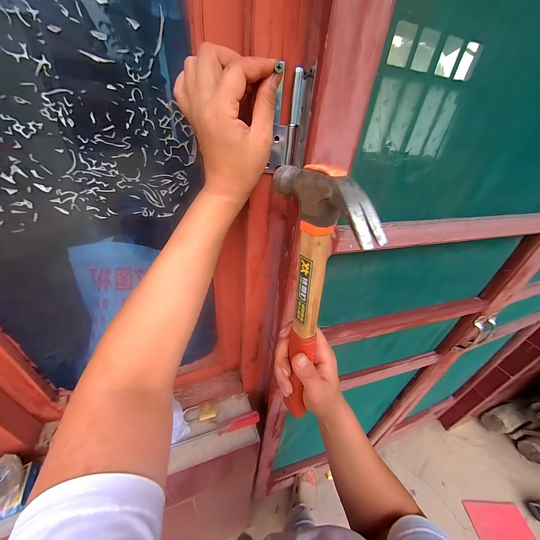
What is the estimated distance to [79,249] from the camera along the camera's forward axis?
45.6cm

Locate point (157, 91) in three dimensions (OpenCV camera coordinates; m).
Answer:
(-0.114, -0.181, 0.234)

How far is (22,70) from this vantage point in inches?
7.76

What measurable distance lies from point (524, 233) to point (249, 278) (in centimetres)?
55.6

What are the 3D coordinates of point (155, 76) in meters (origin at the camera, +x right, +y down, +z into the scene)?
(-0.113, -0.191, 0.227)

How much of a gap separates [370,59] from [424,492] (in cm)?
196.4

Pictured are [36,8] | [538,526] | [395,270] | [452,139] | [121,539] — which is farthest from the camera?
[538,526]

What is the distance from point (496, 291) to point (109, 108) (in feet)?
2.640

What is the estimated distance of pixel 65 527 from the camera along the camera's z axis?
0.458ft

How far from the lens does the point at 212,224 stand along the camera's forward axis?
238mm

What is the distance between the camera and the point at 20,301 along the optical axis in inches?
17.50

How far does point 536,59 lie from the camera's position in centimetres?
42.2

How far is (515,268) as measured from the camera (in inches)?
20.23

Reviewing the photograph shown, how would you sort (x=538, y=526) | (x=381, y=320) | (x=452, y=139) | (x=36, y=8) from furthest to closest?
(x=538, y=526)
(x=452, y=139)
(x=381, y=320)
(x=36, y=8)

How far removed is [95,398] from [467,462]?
2043 mm

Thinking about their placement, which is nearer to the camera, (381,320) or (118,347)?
(118,347)

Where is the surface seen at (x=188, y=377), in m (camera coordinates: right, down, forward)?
(-0.180, 0.237, 0.505)

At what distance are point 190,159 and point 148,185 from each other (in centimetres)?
6.1

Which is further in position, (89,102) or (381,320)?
(381,320)

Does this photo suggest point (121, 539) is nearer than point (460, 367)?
Yes

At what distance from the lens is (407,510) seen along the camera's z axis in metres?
0.295

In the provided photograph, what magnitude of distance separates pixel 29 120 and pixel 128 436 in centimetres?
29.7

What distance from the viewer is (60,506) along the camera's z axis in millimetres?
148
